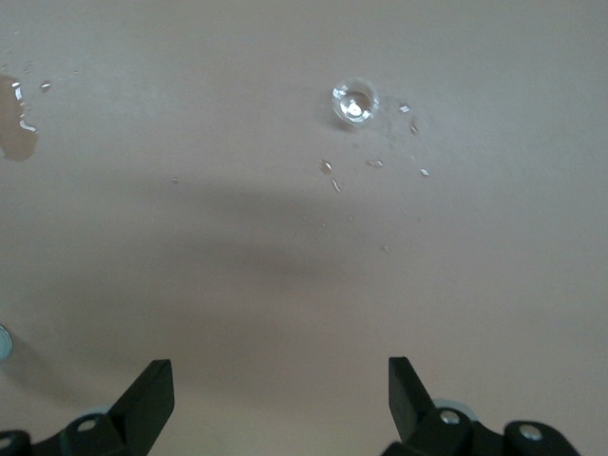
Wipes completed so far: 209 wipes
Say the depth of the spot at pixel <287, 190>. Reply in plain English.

From where the picture was taken, the spot at pixel <287, 190> is about 50.6 cm away.

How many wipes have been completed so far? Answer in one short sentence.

So far, 209 wipes have been completed.

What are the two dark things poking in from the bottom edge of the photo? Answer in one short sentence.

They are the black fingers of a gripper.

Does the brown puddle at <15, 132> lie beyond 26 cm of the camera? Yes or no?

Yes

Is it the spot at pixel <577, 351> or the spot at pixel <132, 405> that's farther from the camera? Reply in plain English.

Looking at the spot at pixel <577, 351> and the spot at pixel <132, 405>, the one further back is the spot at pixel <577, 351>.

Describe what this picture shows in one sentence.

A small round clear object sits on a plain pale surface with scattered drops of liquid, a puddle at the left edge and two black gripper fingers at the bottom.

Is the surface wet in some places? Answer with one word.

Yes

